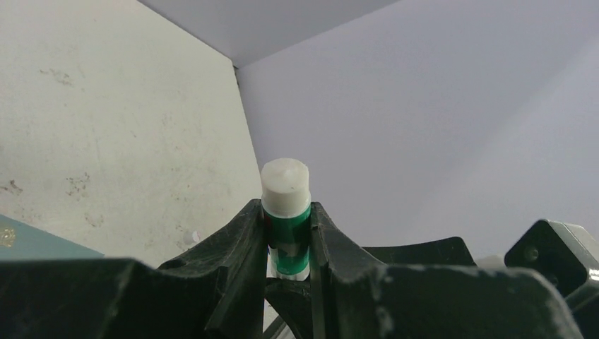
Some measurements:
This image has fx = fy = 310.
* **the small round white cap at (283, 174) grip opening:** 1.7 centimeters
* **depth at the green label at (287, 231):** 12.4 centimeters
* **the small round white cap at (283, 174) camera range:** 11.1 centimeters
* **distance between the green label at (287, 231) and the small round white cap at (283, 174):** 2.7 centimeters
